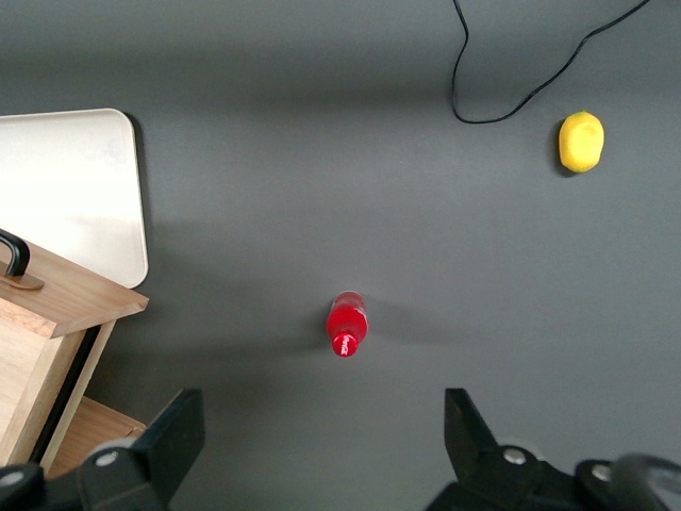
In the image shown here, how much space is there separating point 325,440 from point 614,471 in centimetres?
61.3

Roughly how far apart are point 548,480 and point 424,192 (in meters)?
0.537

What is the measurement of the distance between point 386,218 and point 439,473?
0.412m

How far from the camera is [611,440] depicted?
0.637 metres

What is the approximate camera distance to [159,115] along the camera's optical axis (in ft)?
1.974

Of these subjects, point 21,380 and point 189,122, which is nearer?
point 21,380

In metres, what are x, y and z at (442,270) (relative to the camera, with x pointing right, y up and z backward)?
(0.144, -0.023, -0.616)

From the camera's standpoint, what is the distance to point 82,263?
624 millimetres

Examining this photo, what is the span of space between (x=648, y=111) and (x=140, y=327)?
0.824 meters

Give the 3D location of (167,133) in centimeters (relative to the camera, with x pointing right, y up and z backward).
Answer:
(-26.4, 18.1, -60.4)

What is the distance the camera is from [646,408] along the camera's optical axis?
0.631 m

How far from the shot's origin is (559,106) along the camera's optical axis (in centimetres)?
59.1

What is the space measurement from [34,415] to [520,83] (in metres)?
0.699

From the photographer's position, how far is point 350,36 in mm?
587

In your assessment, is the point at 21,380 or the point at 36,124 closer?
the point at 21,380

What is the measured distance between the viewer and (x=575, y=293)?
615 mm

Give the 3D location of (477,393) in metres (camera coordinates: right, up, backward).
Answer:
(0.204, -0.214, -0.633)

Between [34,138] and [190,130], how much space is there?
238 mm

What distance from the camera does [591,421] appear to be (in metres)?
0.634

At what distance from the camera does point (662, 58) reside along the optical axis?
58.2cm

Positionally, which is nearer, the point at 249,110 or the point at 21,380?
the point at 21,380
